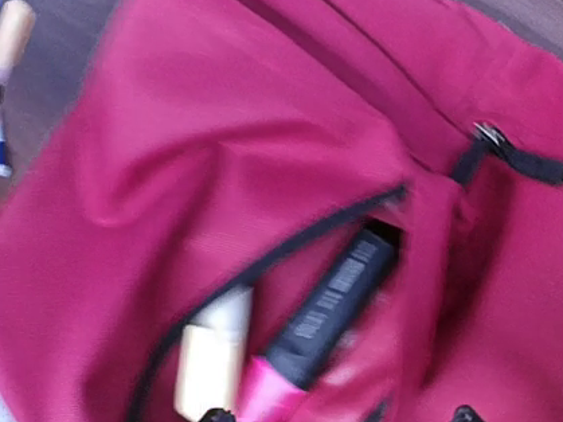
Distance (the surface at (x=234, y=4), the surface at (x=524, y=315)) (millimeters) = 171
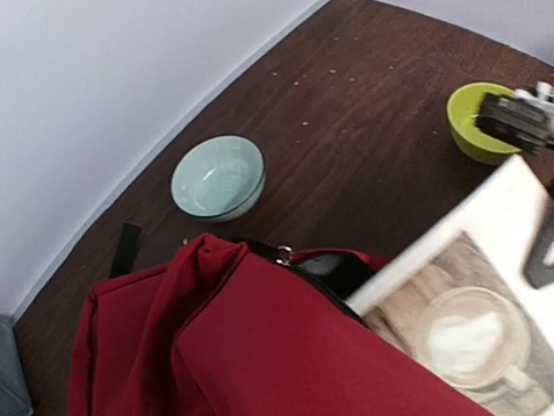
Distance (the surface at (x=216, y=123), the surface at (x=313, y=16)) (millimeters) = 289
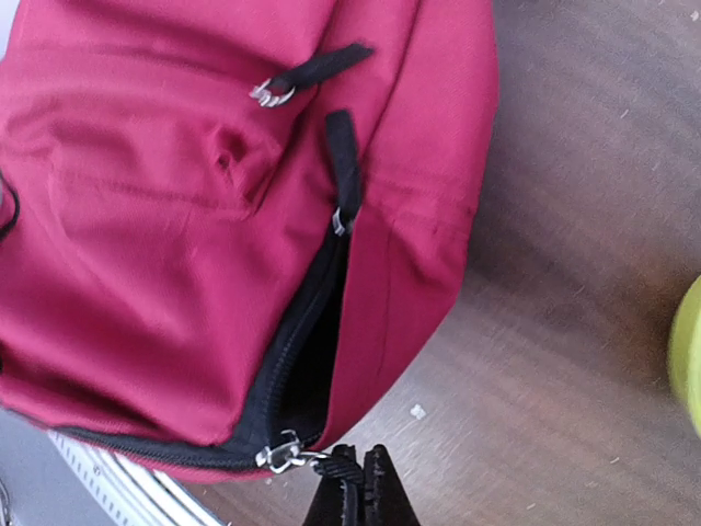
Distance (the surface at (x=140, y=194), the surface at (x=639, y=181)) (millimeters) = 256
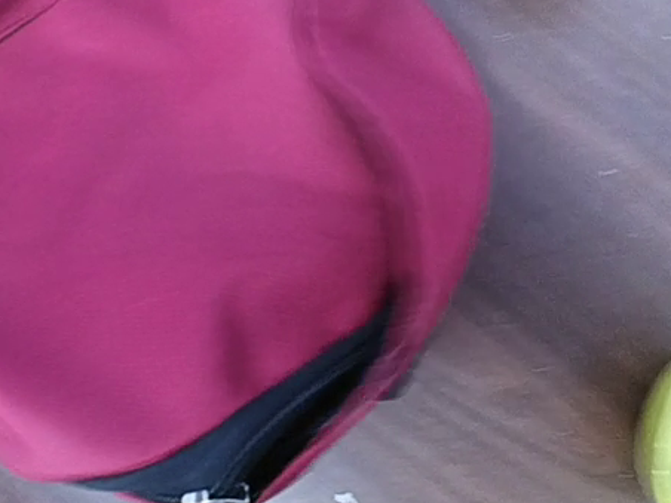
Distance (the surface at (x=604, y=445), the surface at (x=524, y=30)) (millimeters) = 239
